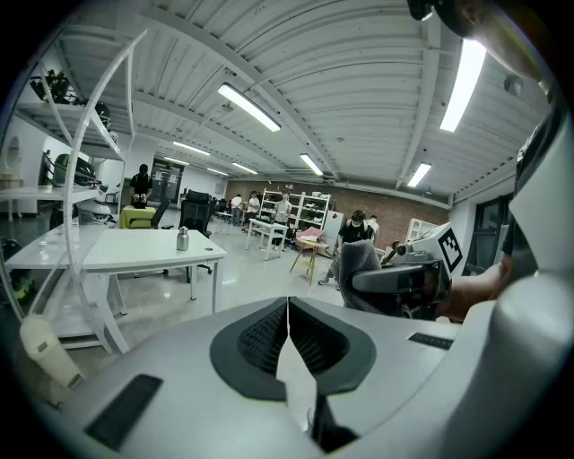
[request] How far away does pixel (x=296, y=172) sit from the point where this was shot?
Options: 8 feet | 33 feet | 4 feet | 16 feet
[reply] 16 feet
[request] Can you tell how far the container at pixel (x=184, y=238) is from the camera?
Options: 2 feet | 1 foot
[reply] 2 feet
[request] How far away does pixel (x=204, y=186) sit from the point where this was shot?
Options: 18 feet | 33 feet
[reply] 18 feet
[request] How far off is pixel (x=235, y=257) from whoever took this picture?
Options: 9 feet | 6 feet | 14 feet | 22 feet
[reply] 9 feet
